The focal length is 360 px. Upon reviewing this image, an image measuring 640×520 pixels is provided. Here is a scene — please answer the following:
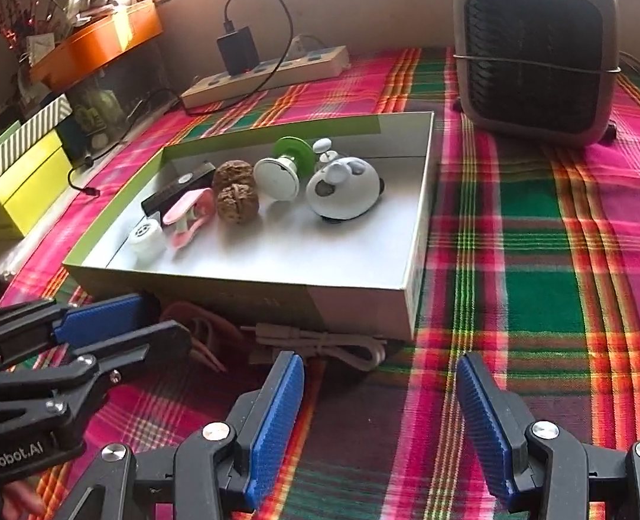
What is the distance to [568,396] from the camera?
108mm

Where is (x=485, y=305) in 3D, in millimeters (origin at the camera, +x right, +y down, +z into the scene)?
(72, 20, 147)

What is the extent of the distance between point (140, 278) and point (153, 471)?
0.421 feet

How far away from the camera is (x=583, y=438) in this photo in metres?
0.10

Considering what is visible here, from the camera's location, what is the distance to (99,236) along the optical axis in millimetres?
244

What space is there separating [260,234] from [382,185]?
3.15 inches

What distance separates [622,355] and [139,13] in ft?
2.40

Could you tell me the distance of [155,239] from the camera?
23.4cm

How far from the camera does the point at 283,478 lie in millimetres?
122

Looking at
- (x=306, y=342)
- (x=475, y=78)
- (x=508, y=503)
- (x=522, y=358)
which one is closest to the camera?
(x=508, y=503)

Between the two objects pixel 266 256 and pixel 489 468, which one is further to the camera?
pixel 266 256

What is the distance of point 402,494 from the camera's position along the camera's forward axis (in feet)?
0.35

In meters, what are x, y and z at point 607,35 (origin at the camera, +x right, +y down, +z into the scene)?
(0.165, -0.140, 0.135)

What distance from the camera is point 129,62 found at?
51.5 cm

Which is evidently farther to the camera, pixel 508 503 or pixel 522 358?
pixel 522 358

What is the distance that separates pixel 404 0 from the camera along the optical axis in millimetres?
413

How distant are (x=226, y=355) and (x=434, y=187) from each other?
0.480 feet
